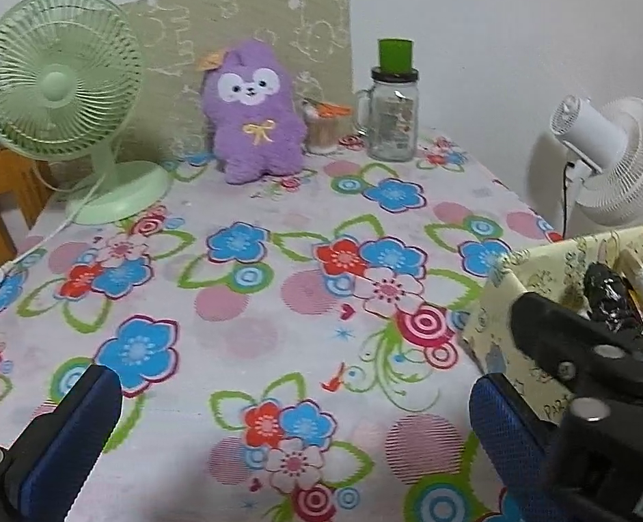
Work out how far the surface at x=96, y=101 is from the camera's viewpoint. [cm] 41.4 centimeters.
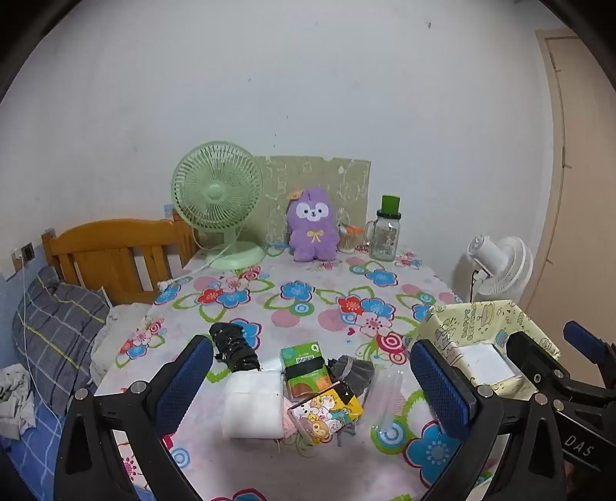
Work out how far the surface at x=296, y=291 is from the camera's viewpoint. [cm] 52.3 centimeters.
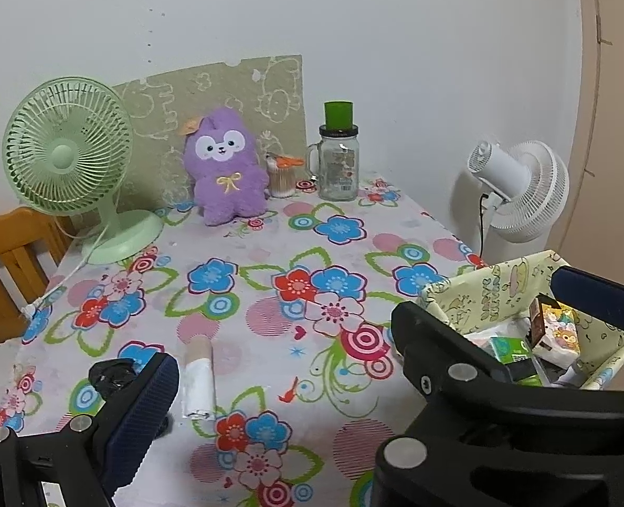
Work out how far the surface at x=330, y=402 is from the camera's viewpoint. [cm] 27.9 centimeters.
